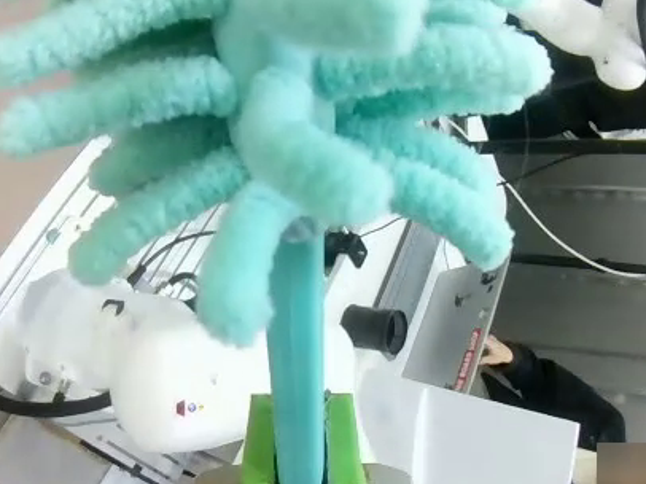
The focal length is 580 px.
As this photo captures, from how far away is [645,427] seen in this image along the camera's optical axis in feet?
7.20

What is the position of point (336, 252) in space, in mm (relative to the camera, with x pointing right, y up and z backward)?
(25, -18, -1043)

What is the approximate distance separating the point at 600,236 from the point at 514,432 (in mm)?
2566

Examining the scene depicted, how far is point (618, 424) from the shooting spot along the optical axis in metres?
1.58

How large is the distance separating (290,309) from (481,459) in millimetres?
769

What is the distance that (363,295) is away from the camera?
43.30 inches

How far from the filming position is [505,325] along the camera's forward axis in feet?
9.57

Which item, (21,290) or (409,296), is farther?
(409,296)

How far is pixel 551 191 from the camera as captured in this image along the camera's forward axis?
10.838ft

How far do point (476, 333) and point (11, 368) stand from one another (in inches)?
33.73

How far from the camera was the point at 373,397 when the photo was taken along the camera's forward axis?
2.930 ft

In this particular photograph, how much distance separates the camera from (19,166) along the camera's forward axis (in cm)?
51.8

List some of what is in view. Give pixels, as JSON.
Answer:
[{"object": "fluffy teal microfibre duster", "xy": [263, 101]}]

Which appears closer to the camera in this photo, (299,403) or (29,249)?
(299,403)

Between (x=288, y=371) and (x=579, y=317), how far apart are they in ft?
9.69

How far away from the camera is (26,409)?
2.054 ft

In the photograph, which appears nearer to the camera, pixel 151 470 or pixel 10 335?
pixel 10 335

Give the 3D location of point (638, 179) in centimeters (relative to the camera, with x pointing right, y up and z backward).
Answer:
(184.9, 39.2, -302.9)
